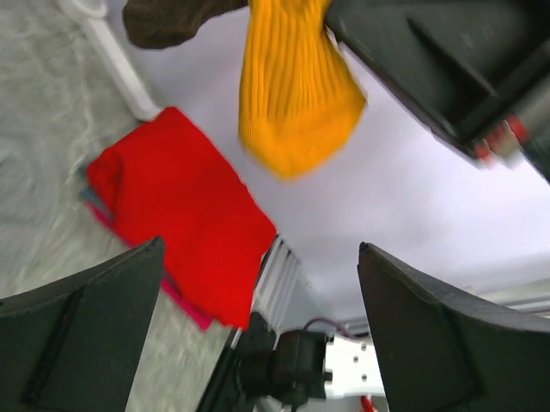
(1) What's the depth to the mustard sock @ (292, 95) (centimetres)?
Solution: 15.2 cm
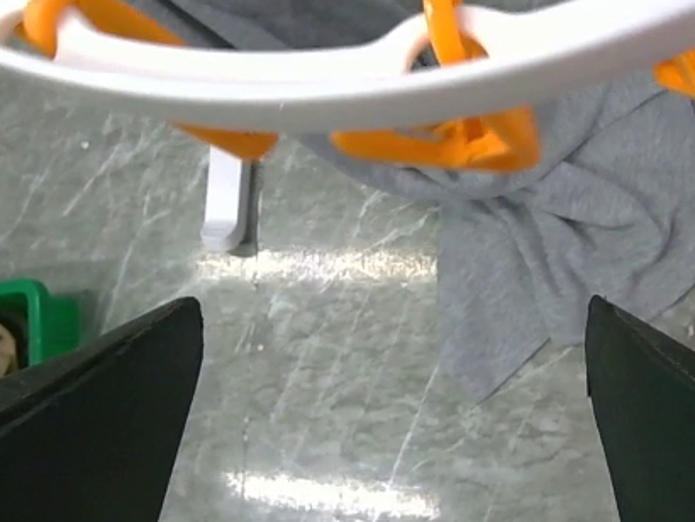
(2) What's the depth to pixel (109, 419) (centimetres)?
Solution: 11.0 cm
